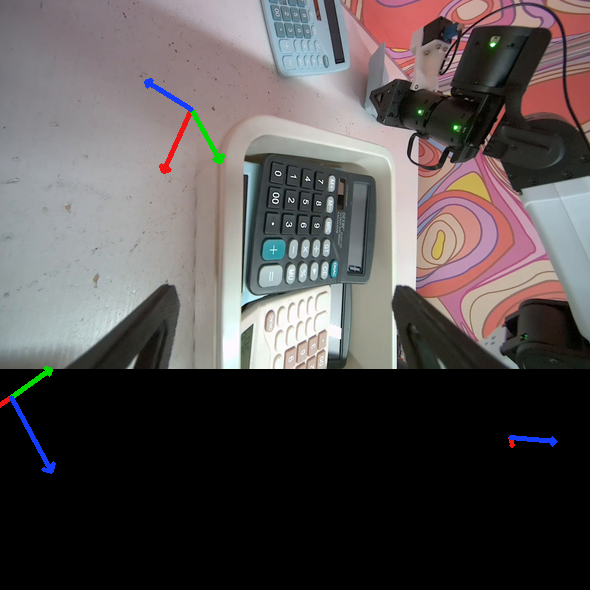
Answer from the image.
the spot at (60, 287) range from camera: 167mm
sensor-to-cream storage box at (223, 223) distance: 113mm
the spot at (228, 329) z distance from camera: 113mm
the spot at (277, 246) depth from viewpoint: 187mm
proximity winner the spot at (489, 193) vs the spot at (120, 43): the spot at (120, 43)
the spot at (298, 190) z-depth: 204mm
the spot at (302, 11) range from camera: 323mm
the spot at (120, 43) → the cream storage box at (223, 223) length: 208mm
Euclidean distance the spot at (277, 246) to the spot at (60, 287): 178mm
